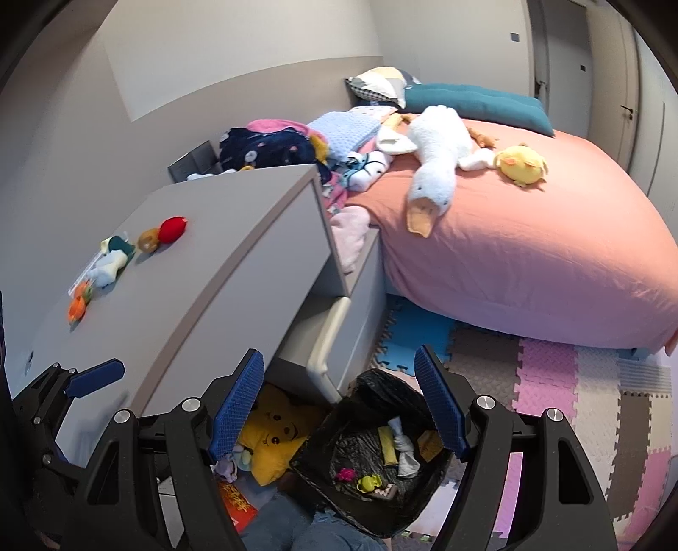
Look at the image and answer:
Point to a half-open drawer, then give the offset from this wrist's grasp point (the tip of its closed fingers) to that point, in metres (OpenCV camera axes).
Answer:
(326,352), offset (-0.027, 0.103, 0.396)

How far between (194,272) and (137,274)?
0.126 meters

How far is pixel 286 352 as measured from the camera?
1.776 ft

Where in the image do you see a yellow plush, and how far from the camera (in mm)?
(276, 432), 703 mm

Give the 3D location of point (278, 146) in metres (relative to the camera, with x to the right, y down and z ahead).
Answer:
(-0.152, -0.344, 0.571)

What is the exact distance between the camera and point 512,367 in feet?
2.530

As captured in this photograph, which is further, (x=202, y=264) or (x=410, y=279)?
(x=410, y=279)

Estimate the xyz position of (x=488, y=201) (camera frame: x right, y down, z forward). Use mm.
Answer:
(467, -260, 687)

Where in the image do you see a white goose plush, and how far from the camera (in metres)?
(437,170), 0.675 metres

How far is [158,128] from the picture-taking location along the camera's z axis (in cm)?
48.2

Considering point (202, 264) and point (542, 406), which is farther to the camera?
point (542, 406)

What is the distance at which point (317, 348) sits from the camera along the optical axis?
0.527m

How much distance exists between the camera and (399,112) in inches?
56.29

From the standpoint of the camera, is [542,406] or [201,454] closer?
[201,454]

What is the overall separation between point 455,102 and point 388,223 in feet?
4.313

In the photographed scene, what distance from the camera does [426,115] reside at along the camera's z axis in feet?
2.950

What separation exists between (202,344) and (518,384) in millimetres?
969

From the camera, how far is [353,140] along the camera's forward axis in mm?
839

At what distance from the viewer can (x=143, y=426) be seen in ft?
0.202

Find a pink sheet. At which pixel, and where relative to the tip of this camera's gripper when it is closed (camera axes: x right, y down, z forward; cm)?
(530, 254), offset (54.4, -12.2, 46.4)

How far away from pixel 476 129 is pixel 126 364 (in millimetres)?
1574
